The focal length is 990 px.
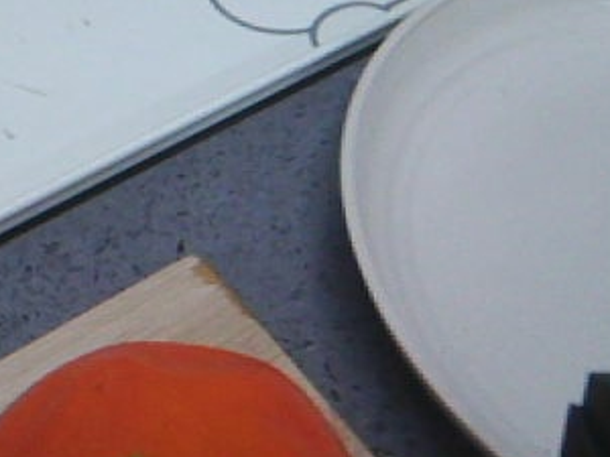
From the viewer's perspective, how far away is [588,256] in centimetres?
26.1

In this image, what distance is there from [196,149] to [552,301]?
0.332 feet

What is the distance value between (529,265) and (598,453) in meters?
0.163

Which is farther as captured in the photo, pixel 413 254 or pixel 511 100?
pixel 511 100

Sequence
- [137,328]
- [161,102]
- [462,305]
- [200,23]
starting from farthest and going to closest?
[200,23] > [161,102] > [462,305] > [137,328]

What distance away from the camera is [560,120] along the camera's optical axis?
28.6 cm

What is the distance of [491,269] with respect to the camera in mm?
253

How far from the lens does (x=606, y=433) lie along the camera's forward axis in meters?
0.096

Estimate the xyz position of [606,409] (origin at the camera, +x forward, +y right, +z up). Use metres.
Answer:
(0.096, 0.028, -0.017)

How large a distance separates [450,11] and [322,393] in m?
0.117

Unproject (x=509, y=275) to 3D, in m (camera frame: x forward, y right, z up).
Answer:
(0.253, 0.050, -0.011)

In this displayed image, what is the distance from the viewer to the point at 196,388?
0.157 meters

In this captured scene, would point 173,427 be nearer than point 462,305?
Yes

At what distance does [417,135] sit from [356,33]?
39 millimetres

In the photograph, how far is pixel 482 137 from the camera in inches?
10.97

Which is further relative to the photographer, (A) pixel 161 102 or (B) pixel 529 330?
(A) pixel 161 102

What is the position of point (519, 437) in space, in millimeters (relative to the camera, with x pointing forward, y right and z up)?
(224, 46, -45)

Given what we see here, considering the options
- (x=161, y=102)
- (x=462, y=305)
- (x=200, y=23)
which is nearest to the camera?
(x=462, y=305)

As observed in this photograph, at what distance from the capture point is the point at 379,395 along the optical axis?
0.233 metres

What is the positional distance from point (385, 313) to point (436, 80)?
92 millimetres

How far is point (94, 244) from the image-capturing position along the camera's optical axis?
0.251 meters

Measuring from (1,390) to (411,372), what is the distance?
0.308ft

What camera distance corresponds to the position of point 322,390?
0.759 feet
